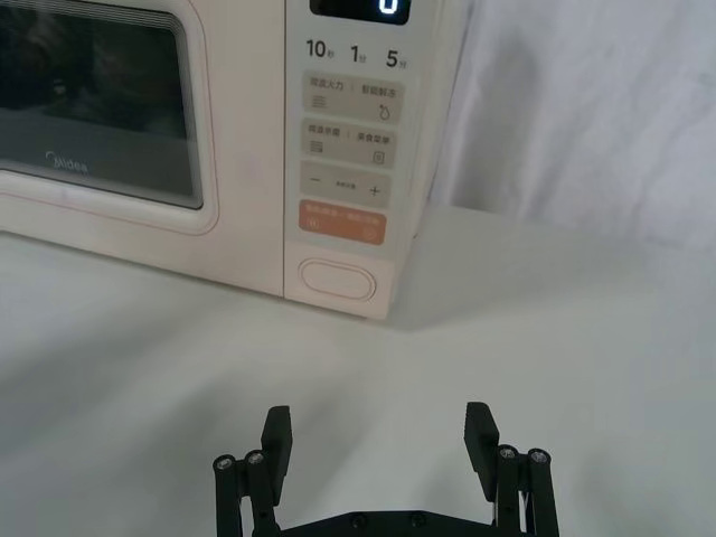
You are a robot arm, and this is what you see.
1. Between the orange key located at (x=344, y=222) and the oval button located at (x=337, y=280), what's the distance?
around 4.8 centimeters
